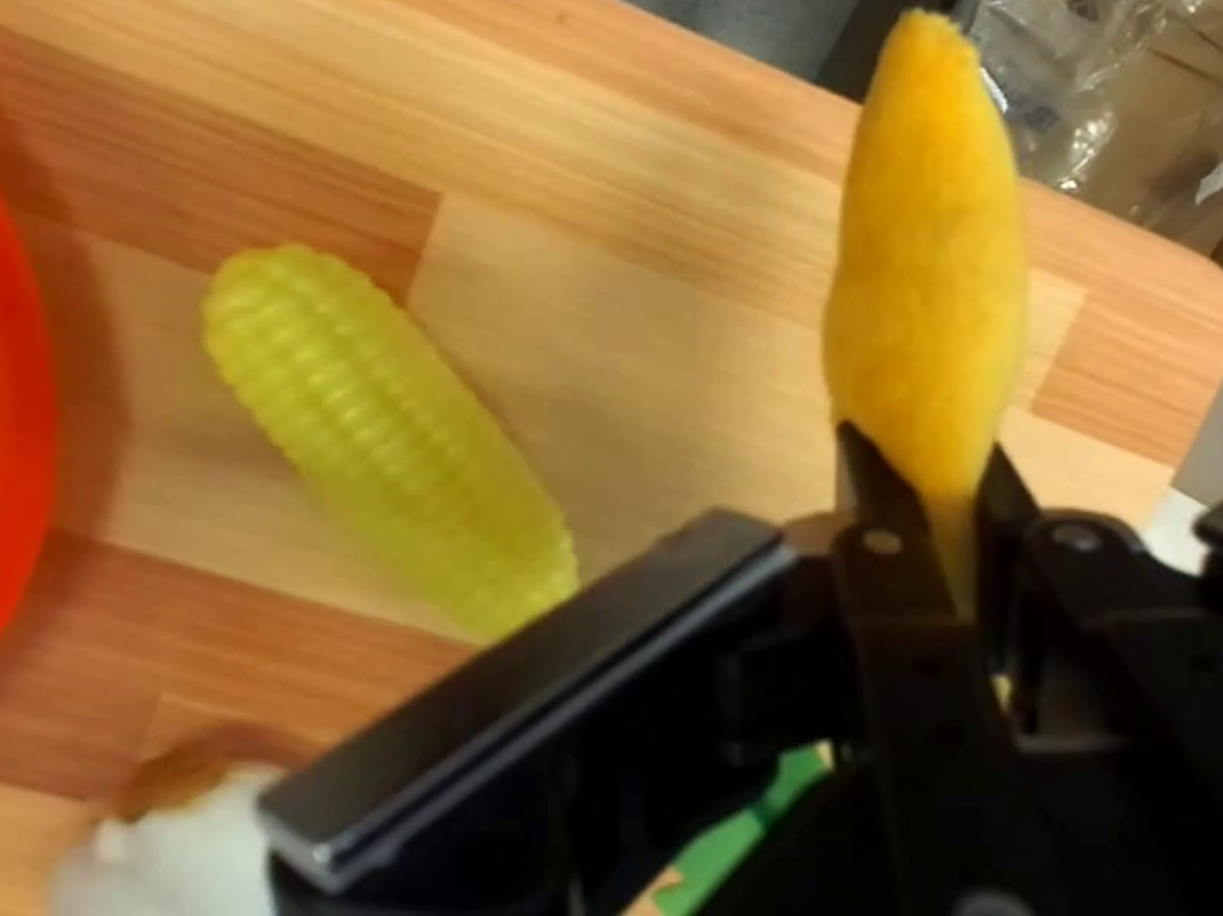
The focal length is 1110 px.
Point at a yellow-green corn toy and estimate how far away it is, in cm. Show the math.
Position in the image: (394, 439)
Edge pixels: (317, 495), (459, 376)
Span in pixels = sqrt((459 - 317)**2 + (495 - 376)**2) = 185 px
Actual span ~ 3.4 cm
Depth = focal length * actual span / span in pixels = 1110 * 3.4 / 185 = 20.4 cm
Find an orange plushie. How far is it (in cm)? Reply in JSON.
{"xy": [930, 236], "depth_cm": 15.1}
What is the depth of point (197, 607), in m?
0.235
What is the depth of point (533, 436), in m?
0.236
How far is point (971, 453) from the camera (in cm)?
14.8
